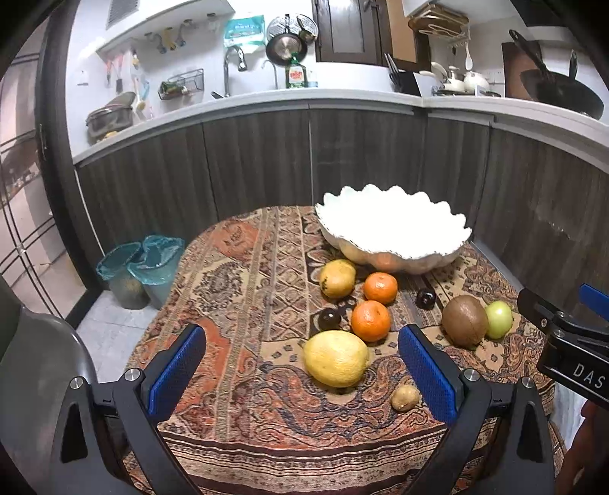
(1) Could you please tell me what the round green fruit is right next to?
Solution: A brown round fruit
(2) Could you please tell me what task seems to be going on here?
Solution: The gripper seems to be about to pick up items from the table, perhaps to place them in the empty bowl.
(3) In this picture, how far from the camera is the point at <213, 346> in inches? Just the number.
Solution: 9.7
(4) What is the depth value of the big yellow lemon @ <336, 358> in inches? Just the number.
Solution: 7.3
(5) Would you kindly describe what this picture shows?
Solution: A gripper with blue pads reaches over a patterned tablecloth holding assorted fruits and a white scalloped bowl, in a kitchen with dark wood-look cabinets.
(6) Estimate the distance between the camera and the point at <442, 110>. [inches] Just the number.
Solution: 22.0
